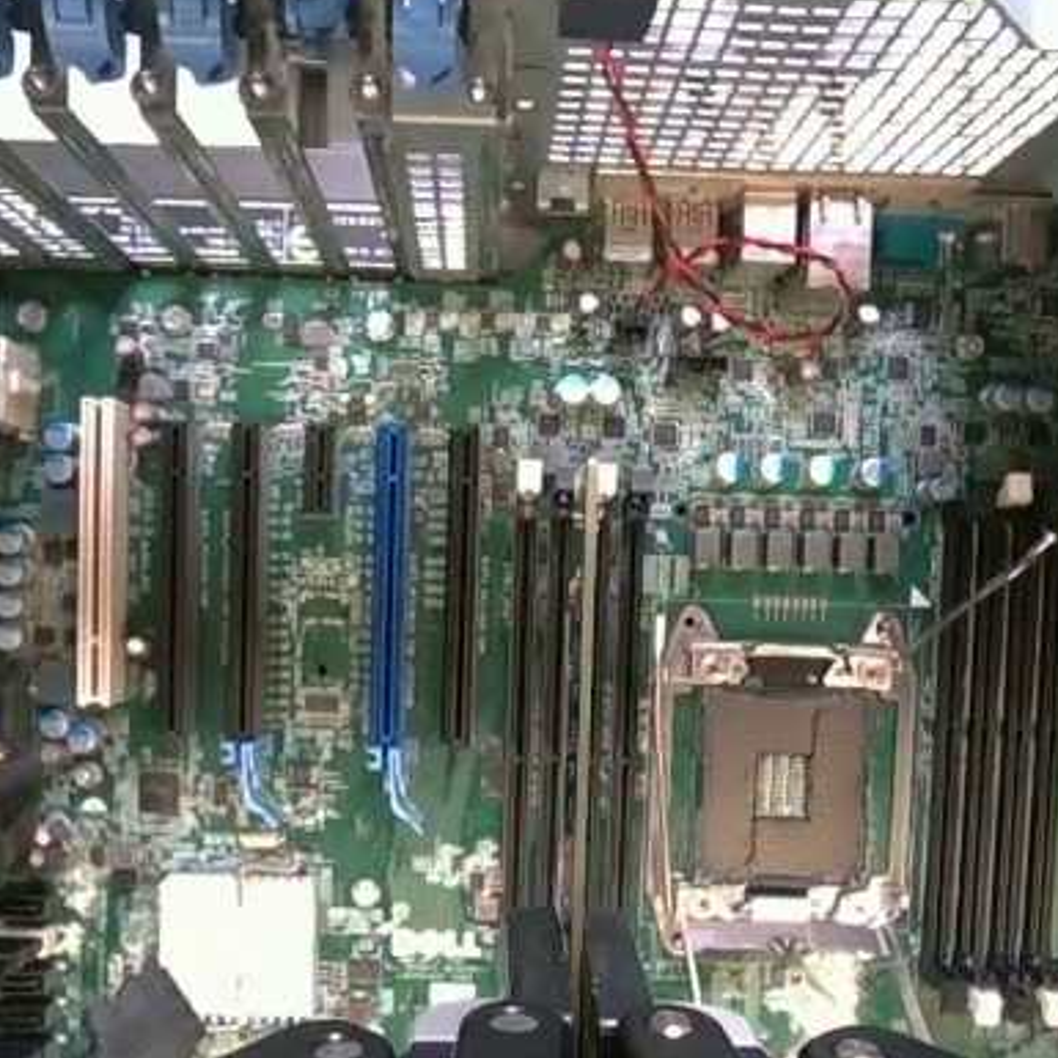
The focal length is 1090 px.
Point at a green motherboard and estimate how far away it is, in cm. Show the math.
Location: (435, 526)
Opposite edges: (0, 614), (939, 648)
Size in pixels = √((939 − 0)² + (648 − 614)²) = 940 px
Physical size ≈ 26.8 cm
Depth = focal length × physical size / size in pixels = 1090 × 26.8 / 940 = 31.1 cm
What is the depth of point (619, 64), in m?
0.209
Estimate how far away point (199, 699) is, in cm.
31.1
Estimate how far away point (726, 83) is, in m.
0.218
